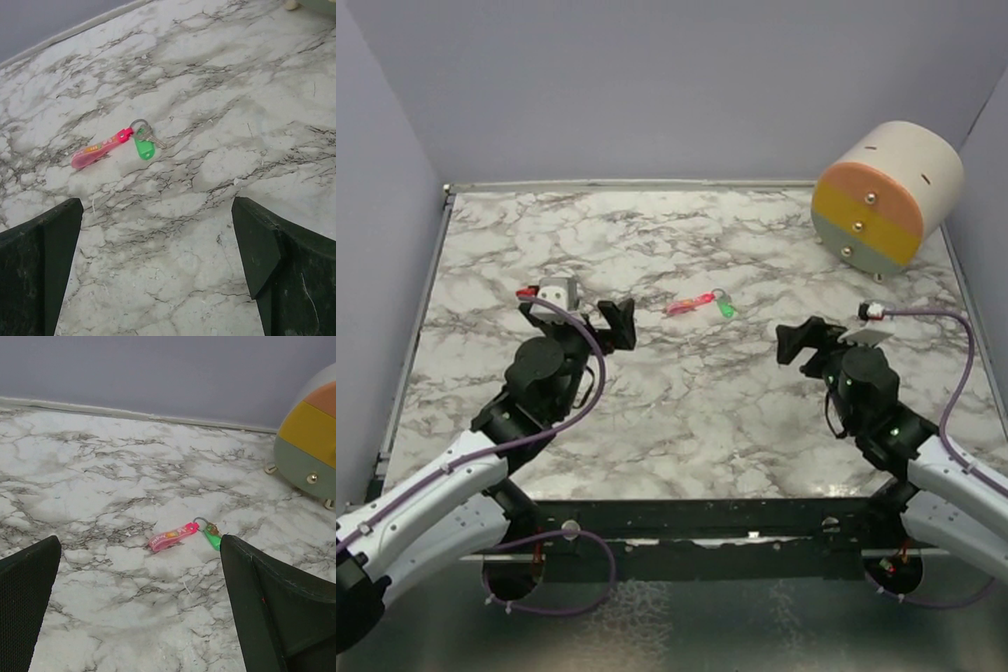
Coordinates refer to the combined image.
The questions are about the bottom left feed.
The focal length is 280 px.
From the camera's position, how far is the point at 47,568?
12.6cm

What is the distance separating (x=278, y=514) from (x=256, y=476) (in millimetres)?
103

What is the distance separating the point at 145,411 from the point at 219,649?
530 mm

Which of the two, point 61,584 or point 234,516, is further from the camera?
point 234,516

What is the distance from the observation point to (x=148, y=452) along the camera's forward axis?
0.57 metres

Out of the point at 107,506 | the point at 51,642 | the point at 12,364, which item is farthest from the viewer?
the point at 12,364

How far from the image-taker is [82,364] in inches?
21.41

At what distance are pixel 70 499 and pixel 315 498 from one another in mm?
538

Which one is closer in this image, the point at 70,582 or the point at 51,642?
the point at 51,642

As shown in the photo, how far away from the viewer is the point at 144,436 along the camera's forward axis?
596 mm

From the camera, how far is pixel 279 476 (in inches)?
25.86

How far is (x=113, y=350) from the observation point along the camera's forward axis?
21.22 inches

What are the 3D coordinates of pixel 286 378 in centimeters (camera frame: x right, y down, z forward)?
(29.2, -31.1, 69.5)

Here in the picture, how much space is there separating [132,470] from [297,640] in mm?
467

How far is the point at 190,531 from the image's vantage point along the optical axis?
0.46m

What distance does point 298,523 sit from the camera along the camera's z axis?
1.872 ft

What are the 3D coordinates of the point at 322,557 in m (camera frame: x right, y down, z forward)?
(0.291, 0.101, 0.529)
